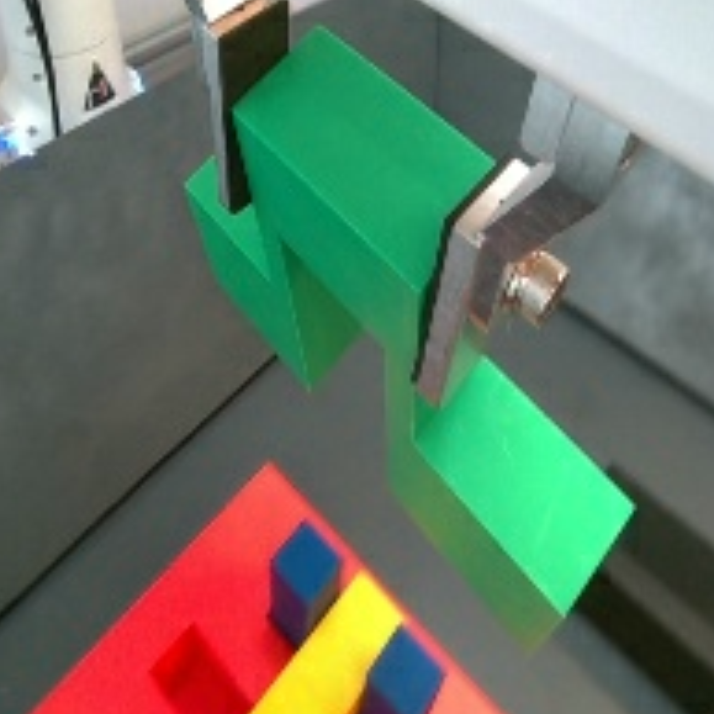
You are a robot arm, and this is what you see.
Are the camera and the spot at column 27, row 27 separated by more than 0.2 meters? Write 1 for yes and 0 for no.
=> 1
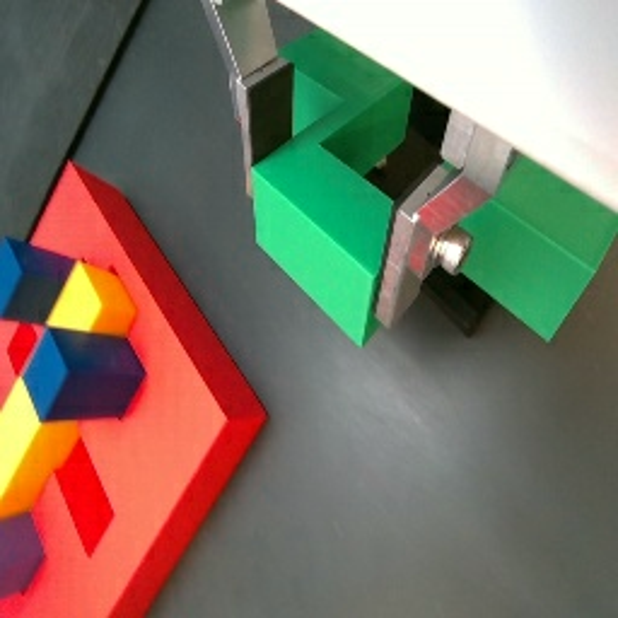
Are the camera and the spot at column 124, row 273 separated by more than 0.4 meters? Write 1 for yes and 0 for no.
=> 0
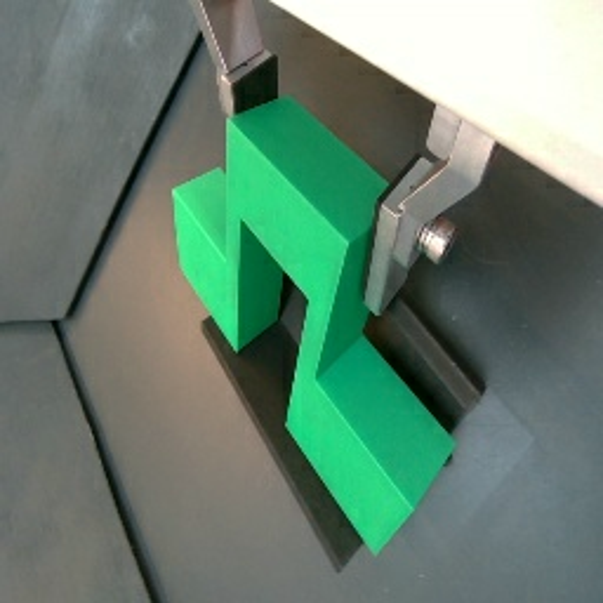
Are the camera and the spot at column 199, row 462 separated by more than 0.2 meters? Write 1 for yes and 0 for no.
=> 1
